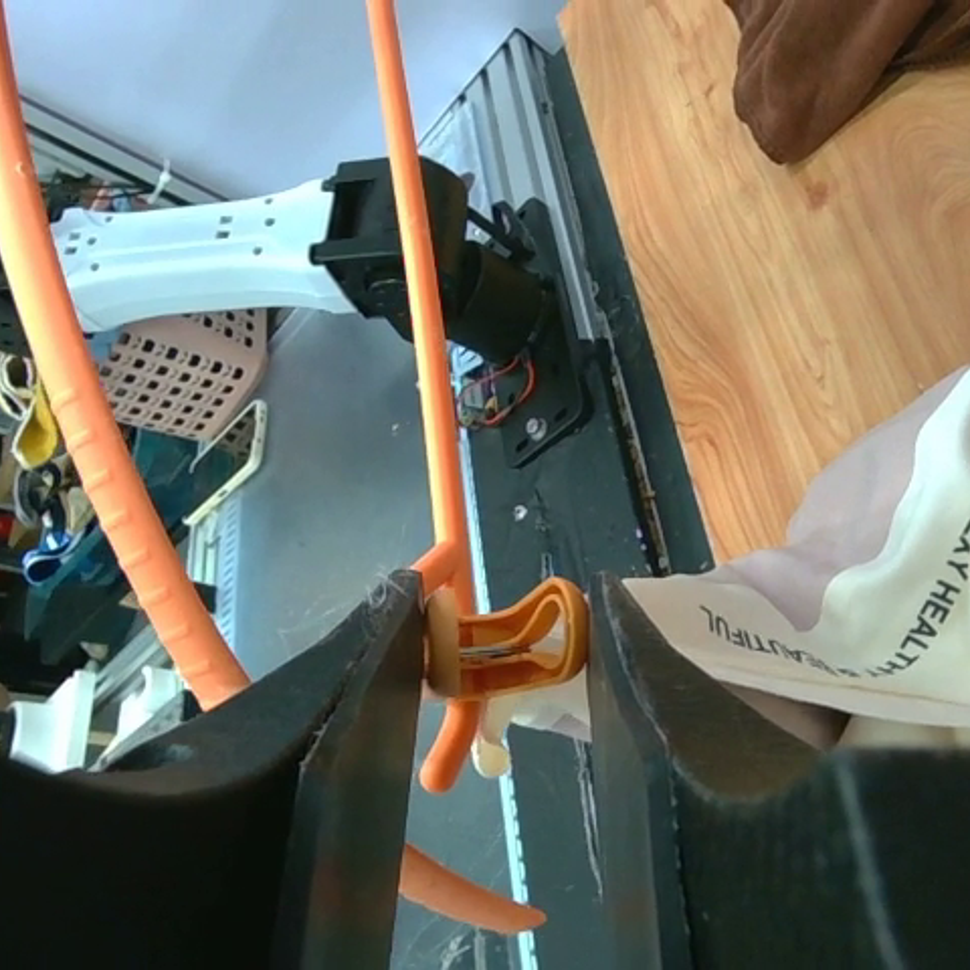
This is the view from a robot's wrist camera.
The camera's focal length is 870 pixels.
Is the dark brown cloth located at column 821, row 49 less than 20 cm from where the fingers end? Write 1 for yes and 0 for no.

0

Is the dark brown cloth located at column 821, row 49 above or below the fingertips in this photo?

above

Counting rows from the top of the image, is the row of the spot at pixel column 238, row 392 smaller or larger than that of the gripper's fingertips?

smaller

